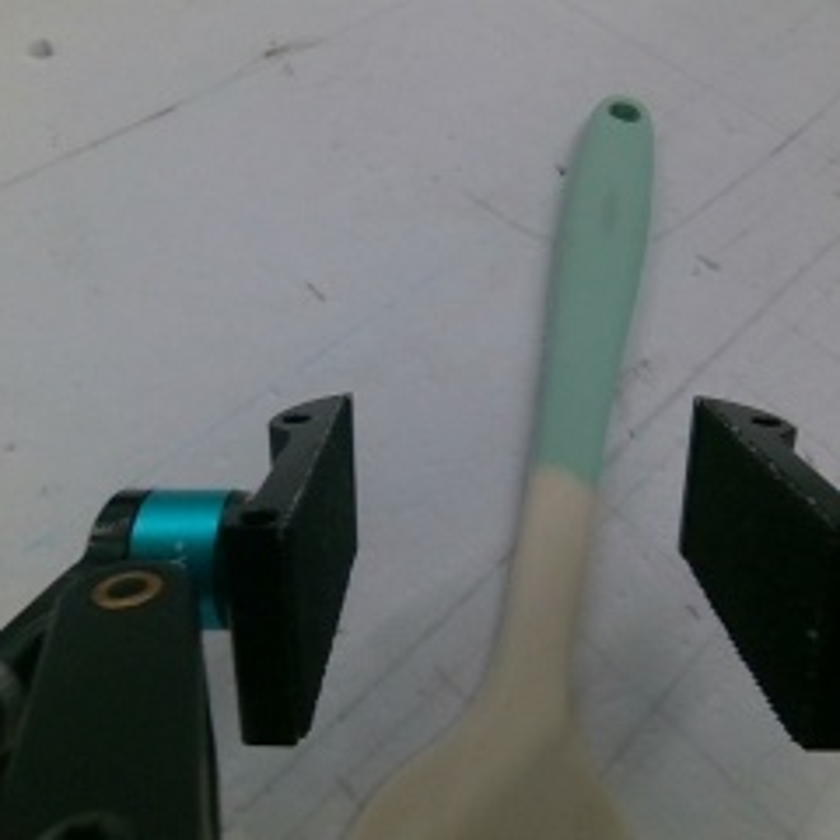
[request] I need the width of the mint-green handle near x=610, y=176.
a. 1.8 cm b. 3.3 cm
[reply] a. 1.8 cm
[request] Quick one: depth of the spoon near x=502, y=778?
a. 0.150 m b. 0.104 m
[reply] b. 0.104 m
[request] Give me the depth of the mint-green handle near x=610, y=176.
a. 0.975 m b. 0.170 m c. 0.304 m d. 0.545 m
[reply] b. 0.170 m
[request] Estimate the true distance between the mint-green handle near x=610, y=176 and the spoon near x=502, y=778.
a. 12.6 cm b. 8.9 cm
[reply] a. 12.6 cm
